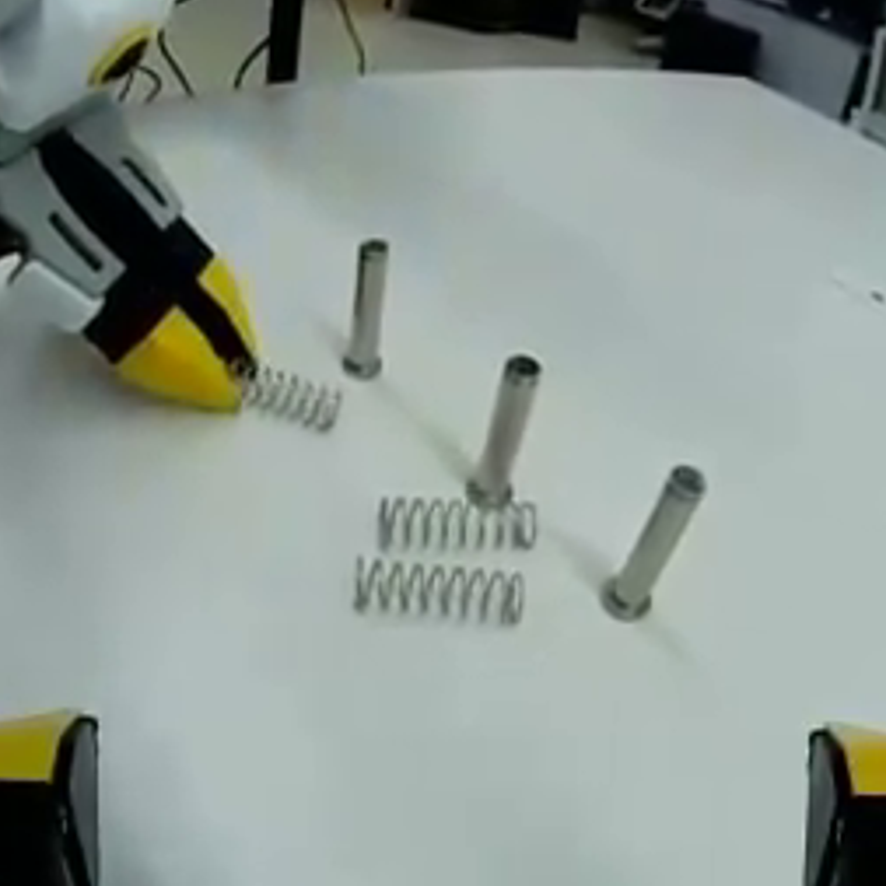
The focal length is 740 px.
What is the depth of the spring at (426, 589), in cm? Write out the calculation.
Actual size ≈ 5.5 cm
Edges: (354, 583), (525, 599)
Size in pixels = √((525 - 354)² + (599 - 583)²) = 172 px
Depth = focal length · actual size / size in pixels = 740 · 5.5 / 172 = 23.7 cm
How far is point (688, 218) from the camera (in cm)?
51.2
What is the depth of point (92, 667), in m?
0.191
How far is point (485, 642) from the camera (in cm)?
22.0
